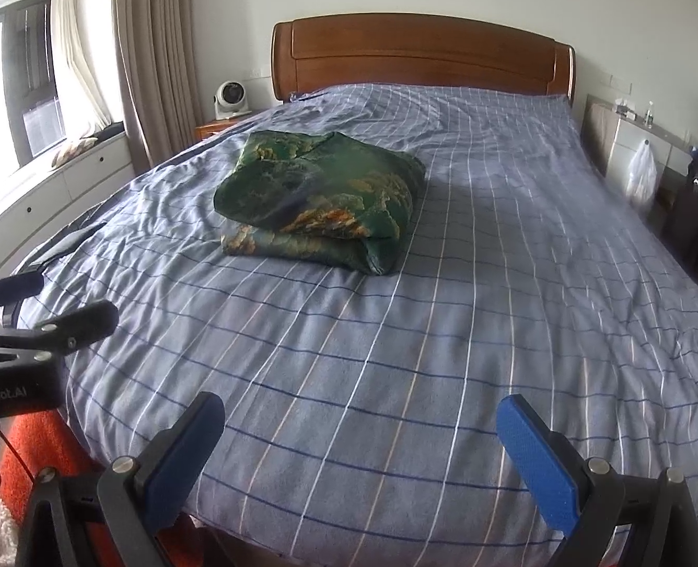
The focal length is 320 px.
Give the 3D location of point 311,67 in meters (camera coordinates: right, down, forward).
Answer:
(-0.240, -1.330, 1.647)

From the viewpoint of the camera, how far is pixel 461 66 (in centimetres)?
144.2

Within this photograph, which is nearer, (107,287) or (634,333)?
(634,333)

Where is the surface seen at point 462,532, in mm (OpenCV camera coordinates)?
(92, 202, 192)

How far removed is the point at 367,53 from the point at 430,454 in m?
1.976

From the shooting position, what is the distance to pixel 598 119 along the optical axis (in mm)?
1271

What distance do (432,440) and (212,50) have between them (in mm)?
2566

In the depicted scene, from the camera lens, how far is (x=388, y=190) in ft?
1.491

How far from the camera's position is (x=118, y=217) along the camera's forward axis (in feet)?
2.076

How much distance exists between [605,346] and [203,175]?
939 millimetres

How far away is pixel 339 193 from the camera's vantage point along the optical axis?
418 mm

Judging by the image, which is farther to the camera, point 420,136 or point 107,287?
point 420,136

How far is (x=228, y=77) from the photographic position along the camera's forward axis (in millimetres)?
1848

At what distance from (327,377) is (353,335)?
0.062m

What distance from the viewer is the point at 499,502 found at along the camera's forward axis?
207 millimetres

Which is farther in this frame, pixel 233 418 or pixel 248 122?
pixel 248 122

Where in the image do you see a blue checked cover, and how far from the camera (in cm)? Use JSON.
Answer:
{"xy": [458, 309], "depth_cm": 38.7}

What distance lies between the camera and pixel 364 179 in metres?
0.449
